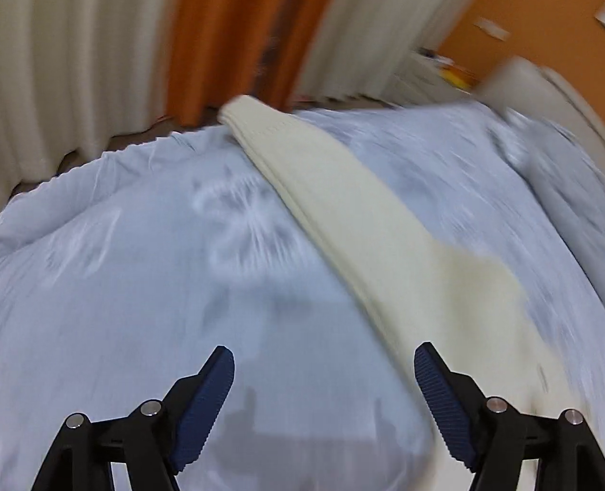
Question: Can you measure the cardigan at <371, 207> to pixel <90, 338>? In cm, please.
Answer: approx. 26.5 centimetres

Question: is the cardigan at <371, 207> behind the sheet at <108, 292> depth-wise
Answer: yes

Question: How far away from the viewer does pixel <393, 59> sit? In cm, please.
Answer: approx. 129.5 centimetres

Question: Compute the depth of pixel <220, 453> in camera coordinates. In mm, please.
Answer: approx. 136 millimetres

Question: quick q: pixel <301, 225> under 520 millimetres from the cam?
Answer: yes

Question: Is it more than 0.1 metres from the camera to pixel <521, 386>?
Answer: yes

